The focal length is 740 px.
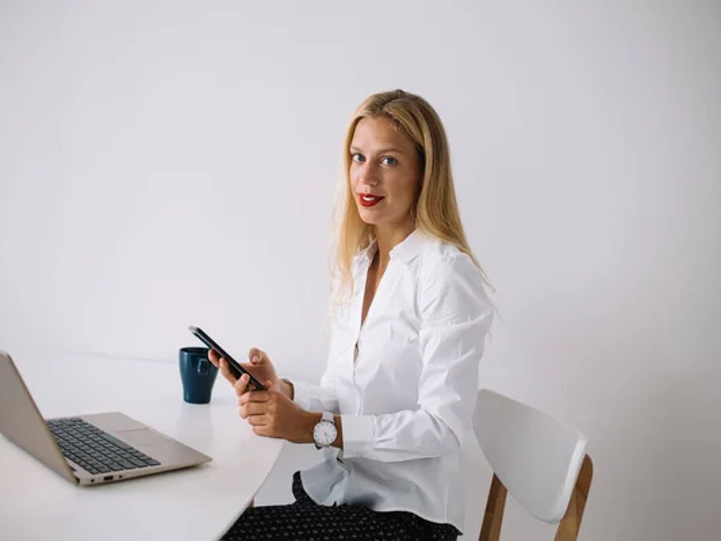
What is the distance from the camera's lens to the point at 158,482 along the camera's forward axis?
972 mm

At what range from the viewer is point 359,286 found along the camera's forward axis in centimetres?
161

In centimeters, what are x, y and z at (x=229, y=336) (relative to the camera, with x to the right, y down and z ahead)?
(-34, 17, 191)

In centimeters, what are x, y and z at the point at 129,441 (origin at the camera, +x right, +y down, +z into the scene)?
(-35, 26, 111)

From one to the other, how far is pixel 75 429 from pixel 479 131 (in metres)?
1.15

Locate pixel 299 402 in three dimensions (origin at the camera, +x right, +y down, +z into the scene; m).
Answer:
(-0.12, 0.26, 1.44)

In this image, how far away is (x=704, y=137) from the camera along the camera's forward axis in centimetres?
177

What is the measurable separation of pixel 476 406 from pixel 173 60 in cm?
116

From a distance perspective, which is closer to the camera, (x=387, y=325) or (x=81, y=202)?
(x=387, y=325)

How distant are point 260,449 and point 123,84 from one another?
1159mm

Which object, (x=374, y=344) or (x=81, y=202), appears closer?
(x=374, y=344)

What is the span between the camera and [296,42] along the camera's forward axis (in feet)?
6.11

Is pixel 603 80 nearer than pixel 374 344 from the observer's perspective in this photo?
No

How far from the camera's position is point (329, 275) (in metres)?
1.86

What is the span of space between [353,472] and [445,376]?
29 cm

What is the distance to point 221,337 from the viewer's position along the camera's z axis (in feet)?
6.29

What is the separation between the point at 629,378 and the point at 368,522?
2.86 ft

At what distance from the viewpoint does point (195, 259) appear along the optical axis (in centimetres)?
191

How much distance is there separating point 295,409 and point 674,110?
1198mm

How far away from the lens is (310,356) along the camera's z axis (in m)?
1.89

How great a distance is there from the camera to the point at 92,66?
6.30ft
